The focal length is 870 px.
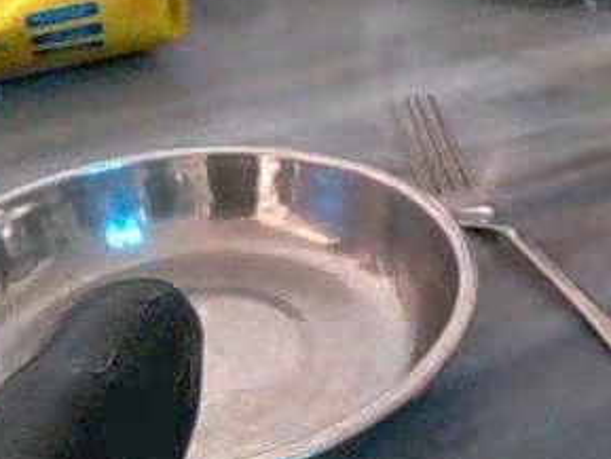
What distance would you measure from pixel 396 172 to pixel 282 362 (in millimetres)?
124

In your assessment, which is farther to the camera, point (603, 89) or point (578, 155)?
point (603, 89)

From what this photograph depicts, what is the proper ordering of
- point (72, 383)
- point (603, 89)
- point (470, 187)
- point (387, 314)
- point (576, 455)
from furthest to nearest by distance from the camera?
1. point (603, 89)
2. point (470, 187)
3. point (387, 314)
4. point (576, 455)
5. point (72, 383)

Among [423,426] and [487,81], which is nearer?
[423,426]

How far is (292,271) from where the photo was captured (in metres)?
0.266

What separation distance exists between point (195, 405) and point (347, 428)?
73mm

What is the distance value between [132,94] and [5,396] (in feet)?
1.188

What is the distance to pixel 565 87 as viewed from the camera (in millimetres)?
411

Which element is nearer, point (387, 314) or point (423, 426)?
point (423, 426)

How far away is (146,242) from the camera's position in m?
0.276

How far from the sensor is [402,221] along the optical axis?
0.848ft

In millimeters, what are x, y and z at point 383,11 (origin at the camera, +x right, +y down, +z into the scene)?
(48, -133, 530)

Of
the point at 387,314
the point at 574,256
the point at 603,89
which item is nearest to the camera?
the point at 387,314

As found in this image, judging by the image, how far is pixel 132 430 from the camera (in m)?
0.082

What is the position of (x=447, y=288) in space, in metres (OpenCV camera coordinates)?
(0.039, 0.016, 0.231)

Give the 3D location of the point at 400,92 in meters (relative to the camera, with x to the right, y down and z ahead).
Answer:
(0.046, -0.066, 0.415)

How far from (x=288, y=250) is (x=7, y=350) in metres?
0.085

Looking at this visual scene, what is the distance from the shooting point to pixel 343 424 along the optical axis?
173 millimetres

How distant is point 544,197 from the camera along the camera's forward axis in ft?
1.031

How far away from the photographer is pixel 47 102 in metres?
0.421

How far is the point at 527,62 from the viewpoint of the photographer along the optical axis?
17.43 inches

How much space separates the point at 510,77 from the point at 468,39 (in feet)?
0.210

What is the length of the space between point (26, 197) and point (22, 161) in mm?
107
